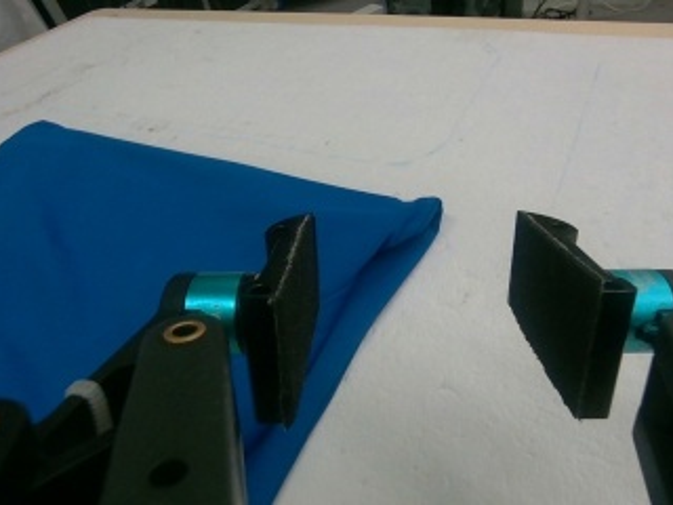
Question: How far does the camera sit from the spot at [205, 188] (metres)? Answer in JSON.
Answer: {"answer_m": 0.280}

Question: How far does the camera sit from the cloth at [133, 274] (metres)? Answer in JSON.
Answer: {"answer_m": 0.244}

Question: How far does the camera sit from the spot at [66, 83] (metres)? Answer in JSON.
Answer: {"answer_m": 0.483}

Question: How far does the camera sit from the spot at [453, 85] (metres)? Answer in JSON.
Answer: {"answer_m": 0.324}

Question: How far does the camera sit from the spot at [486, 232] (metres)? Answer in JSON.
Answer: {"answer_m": 0.217}

